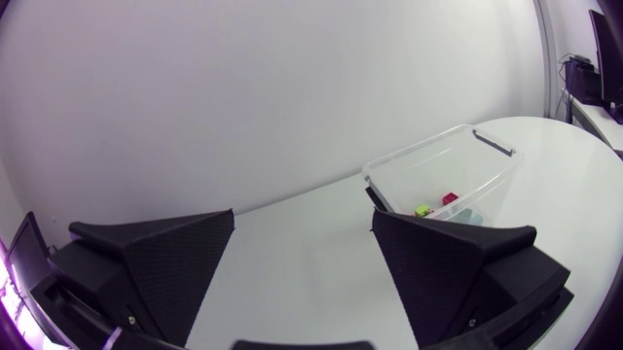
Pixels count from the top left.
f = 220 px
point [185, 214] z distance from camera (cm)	70.2
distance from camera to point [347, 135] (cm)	66.0
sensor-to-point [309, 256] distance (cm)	47.5
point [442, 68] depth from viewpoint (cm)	59.5
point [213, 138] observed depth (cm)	60.2
